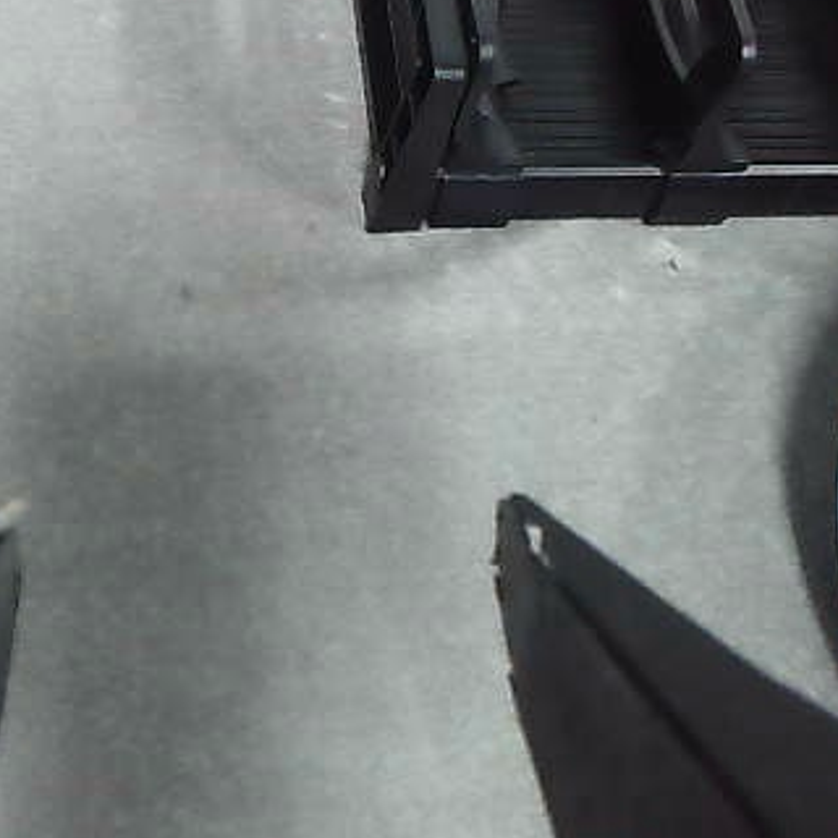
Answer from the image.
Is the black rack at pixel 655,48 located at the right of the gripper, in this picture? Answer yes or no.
yes
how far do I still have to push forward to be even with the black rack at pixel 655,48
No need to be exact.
Around 26cm to go.
